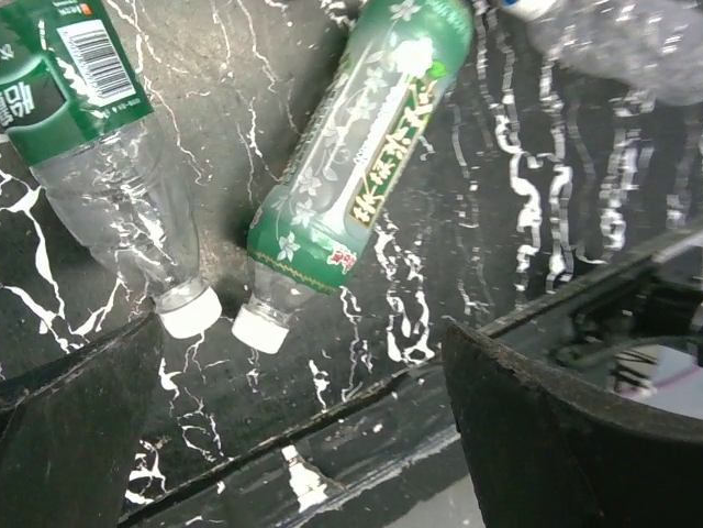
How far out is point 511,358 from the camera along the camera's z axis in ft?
0.358

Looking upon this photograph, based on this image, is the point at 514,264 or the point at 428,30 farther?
the point at 514,264

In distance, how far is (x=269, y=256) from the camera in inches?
9.72

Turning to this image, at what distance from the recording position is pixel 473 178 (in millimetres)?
372

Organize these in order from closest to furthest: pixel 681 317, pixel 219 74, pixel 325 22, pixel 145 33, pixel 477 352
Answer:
1. pixel 477 352
2. pixel 145 33
3. pixel 219 74
4. pixel 325 22
5. pixel 681 317

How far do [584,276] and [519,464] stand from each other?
41.1 cm

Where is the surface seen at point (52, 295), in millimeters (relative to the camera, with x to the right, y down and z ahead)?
(-163, 17, 243)

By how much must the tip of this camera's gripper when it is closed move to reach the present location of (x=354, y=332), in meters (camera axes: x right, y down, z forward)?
(0.018, 0.030, 0.199)

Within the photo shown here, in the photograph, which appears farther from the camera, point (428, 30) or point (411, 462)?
point (411, 462)

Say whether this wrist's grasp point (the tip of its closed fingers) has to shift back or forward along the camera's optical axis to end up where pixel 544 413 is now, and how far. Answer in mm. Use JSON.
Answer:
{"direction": "back", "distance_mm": 62}

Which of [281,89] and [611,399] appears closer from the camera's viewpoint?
[611,399]

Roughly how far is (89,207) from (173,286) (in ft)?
0.193

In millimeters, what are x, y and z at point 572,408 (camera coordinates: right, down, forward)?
(36, 24, 80)

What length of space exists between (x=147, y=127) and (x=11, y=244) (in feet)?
0.327

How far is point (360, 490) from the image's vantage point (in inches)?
15.02

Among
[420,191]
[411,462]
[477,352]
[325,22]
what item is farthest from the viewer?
[411,462]

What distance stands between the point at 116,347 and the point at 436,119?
11.36 inches

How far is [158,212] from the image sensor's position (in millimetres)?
216

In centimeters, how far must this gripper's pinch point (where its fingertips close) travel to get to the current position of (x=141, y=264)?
11.9

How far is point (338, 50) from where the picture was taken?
0.296m

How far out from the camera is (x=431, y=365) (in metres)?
0.395

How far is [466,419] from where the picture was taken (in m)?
0.127

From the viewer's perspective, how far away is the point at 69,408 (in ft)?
0.287

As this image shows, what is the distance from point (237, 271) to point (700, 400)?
59.7 centimetres

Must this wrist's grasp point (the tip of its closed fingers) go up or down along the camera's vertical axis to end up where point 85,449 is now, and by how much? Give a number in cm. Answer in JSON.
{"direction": "down", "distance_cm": 1.9}

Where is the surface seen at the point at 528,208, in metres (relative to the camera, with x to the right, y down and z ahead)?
(0.145, -0.046, 0.407)

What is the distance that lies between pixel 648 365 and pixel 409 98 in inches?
16.89
